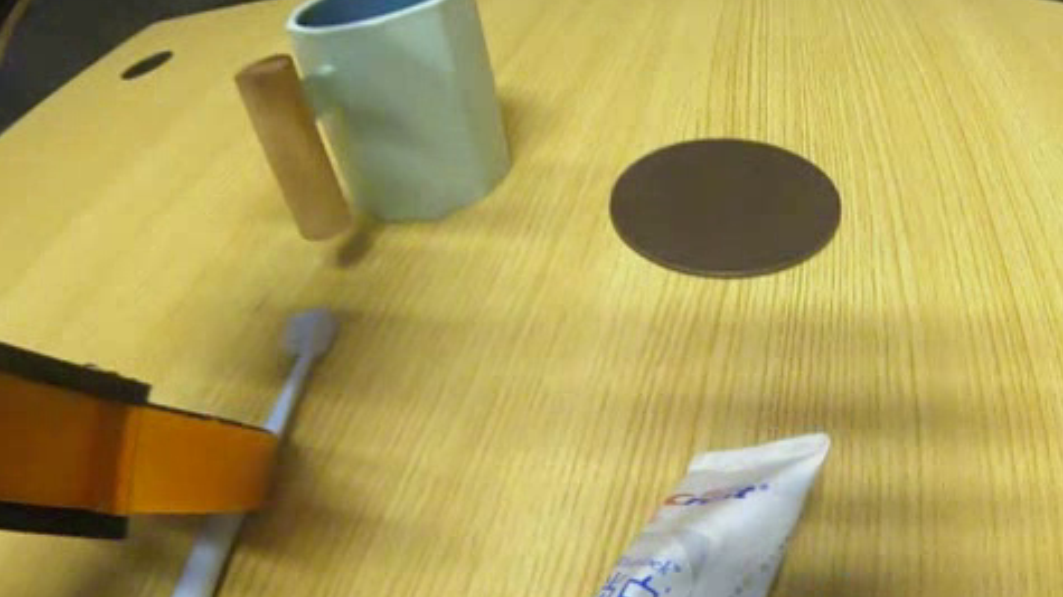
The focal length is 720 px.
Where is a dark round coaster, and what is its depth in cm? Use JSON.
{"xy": [723, 206], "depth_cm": 28.7}
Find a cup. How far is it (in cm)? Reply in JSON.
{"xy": [377, 95], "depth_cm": 24.8}
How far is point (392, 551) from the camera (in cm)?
19.5
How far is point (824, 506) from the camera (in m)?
0.191
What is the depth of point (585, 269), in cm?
27.1
